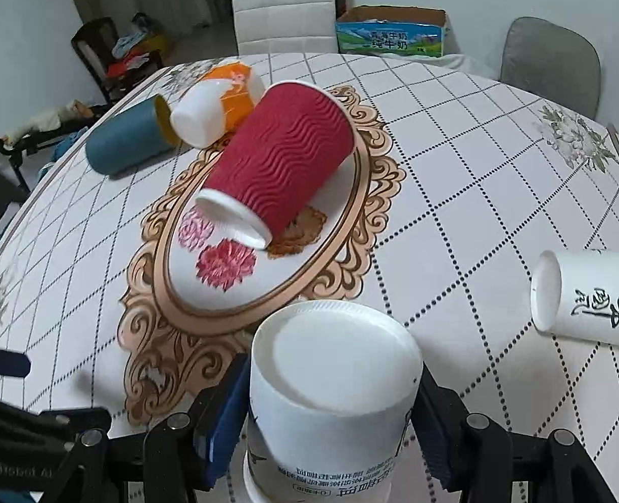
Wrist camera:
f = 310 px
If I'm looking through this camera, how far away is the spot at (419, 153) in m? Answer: 0.305
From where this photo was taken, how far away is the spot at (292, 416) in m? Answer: 0.077
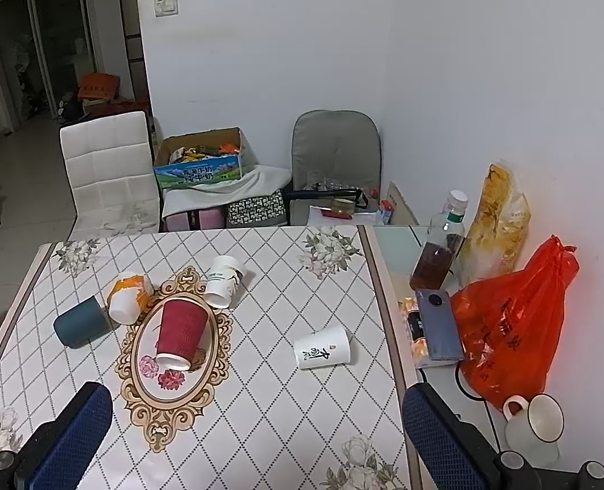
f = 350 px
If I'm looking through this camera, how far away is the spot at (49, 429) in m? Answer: 0.064
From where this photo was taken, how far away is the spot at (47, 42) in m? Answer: 2.985
